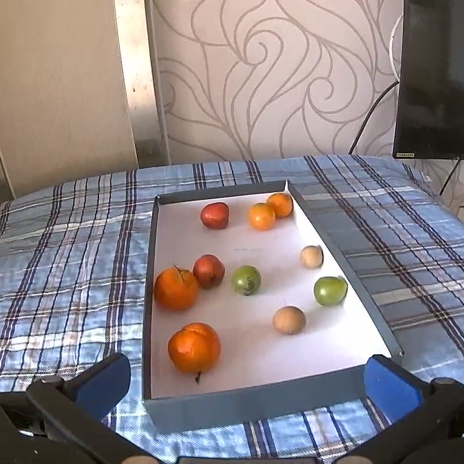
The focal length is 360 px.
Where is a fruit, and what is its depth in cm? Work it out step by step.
Pixel: (244, 279)
Edge pixels: (231, 280), (261, 280)
Size in pixels = 261 - 231 = 30 px
True size: about 2.7 cm
Distance from the camera = focal length * true size / size in pixels = 360 * 2.7 / 30 = 32.4 cm
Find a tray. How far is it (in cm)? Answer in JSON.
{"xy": [342, 266], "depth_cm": 32.1}
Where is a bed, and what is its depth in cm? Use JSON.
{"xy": [31, 284], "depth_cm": 37.8}
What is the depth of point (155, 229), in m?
0.395
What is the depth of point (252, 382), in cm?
26.3
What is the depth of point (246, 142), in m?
0.706
